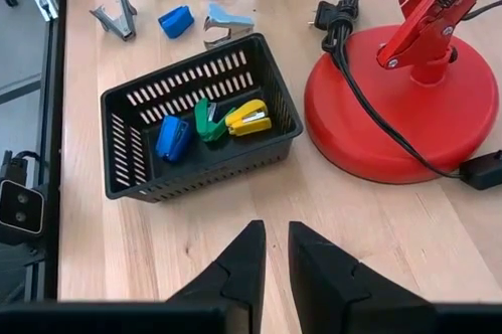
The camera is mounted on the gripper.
> How far is the black basket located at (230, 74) from my fingertips?
1: 4 inches
2: 2 inches
3: 1 inch
4: 9 inches
4
> What is the separation between the fingertips and the teal-handled staple remover located at (210, 129)?
1: 17 inches
2: 8 inches
3: 12 inches
4: 5 inches
2
